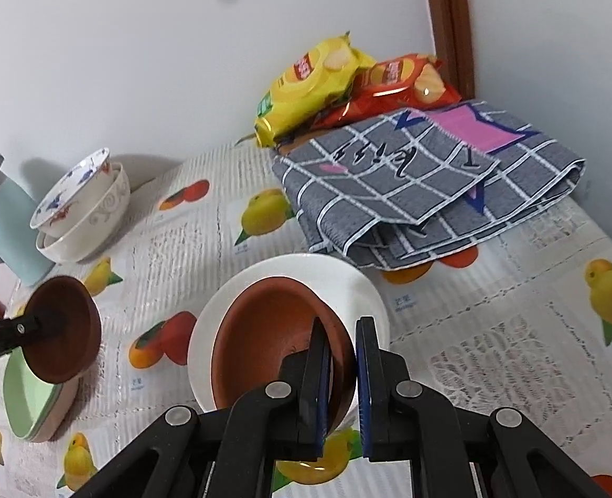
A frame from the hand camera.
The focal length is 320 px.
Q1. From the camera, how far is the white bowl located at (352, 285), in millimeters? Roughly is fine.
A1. about 192 millimeters

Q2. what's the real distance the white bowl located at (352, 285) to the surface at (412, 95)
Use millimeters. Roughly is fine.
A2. about 277 millimeters

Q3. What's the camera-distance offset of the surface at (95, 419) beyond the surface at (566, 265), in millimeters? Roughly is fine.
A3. about 38 millimeters

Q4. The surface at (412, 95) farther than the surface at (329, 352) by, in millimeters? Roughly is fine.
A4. about 249 millimeters

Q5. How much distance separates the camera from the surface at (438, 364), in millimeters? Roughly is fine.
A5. about 190 millimeters

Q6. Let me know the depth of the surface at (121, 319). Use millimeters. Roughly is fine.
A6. about 307 millimeters

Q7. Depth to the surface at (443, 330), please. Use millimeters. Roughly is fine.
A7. about 204 millimeters

